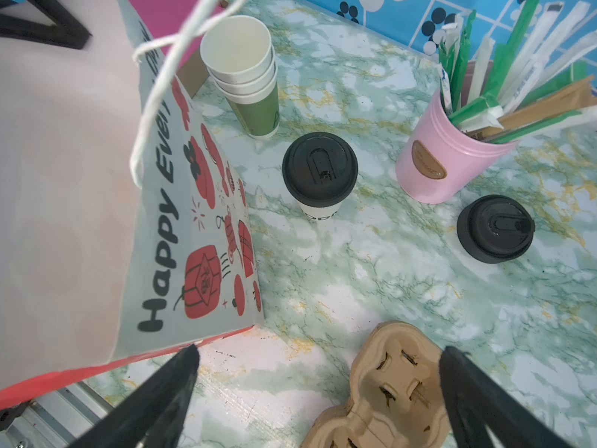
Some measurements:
What's farther from the viewpoint: the brown pulp cup holder @ (384, 387) or the lone black lid @ (496, 229)? Answer: lone black lid
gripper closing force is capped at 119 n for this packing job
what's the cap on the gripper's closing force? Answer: 119 n
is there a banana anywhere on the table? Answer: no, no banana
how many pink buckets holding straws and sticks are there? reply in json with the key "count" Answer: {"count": 1}
Compute the depth of the pink tin @ (438, 163) in camera coordinates. In cm, please. Roughly is fine. Number only. Answer: 29
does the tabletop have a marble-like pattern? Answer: yes, it does
